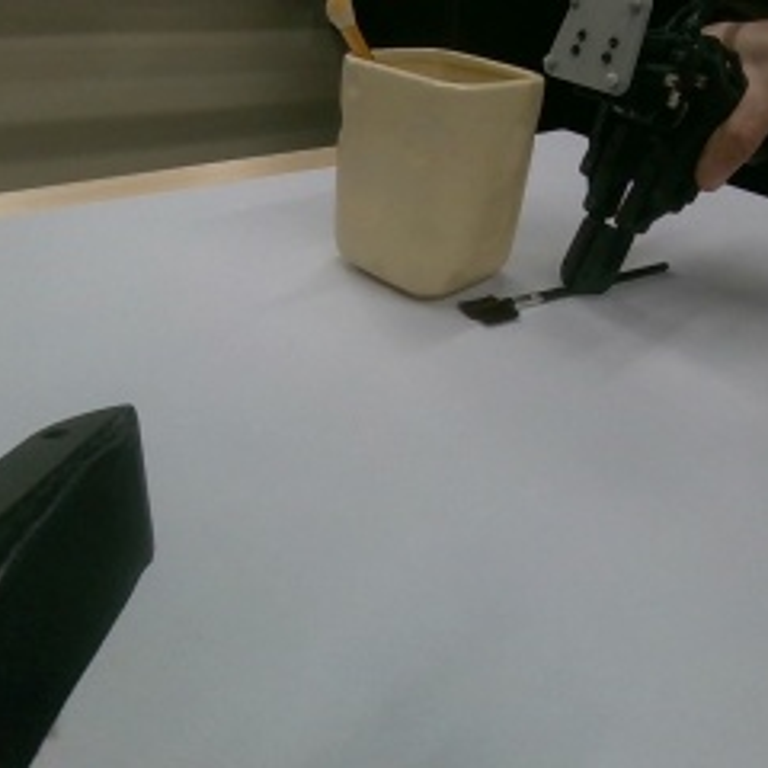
width of the cup at pixel column 433, row 168 ... 0.098 m.
camera-to-cup at pixel column 433, row 168 distance ... 0.327 m.
3D distance between the cup at pixel column 433, row 168 and the brush at pixel column 520, row 305 ... 0.094 m.
